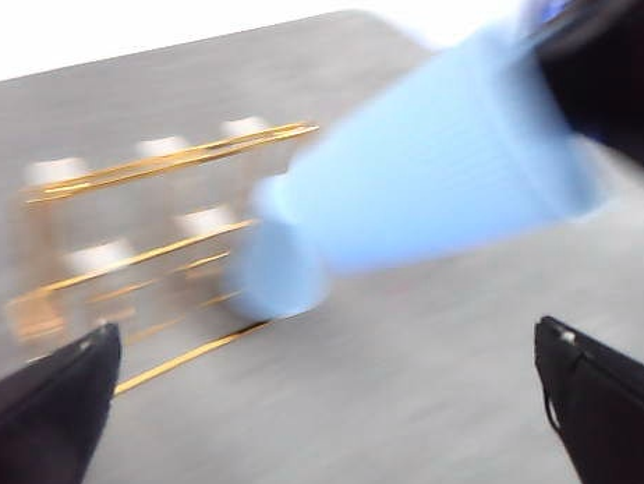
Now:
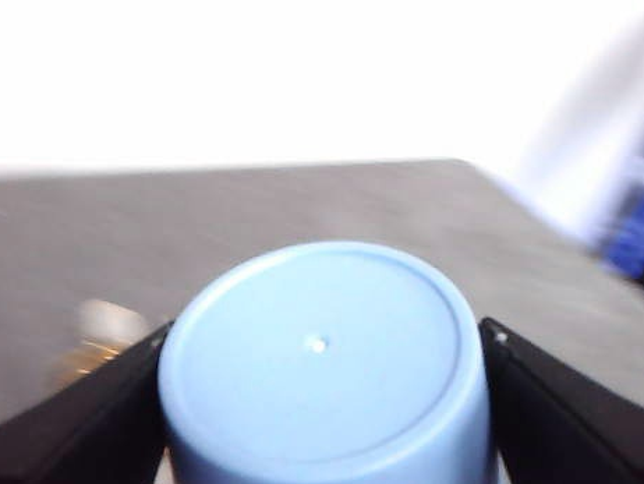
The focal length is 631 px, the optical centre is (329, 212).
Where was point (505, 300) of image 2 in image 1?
hidden
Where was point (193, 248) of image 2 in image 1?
[129, 113]
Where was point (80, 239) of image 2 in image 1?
[28, 121]
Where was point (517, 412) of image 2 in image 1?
on the gripper
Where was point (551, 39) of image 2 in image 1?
out of view
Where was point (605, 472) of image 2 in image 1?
on the gripper
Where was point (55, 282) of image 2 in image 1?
[17, 160]
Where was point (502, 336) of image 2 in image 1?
on the gripper
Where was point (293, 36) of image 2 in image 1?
out of view
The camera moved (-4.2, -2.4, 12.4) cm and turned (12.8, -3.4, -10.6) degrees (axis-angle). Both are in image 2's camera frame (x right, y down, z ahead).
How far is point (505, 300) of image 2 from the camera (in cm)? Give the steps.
Same point in image 1: hidden, so can't triangulate
Depth ≈ 78.2 cm
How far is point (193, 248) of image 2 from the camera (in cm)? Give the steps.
Same point in image 1: (129, 113)
Lens distortion: small
With the camera's turn undone = (129, 113) rotated by (-12.8, 3.4, 10.6) degrees = (180, 224)
Disparity in y = 224 - 248 = -24 px
Pixels from centre = 224 - 212 = 12 px
Depth = (focal length · move down - pixels from centre · move ahead) / disparity = (631 · (-2.4) - 12 · 12.4) / (-24) = (-1514.4 - 148.8) / (-24) = -1663.2 / (-24) = 69.3 cm
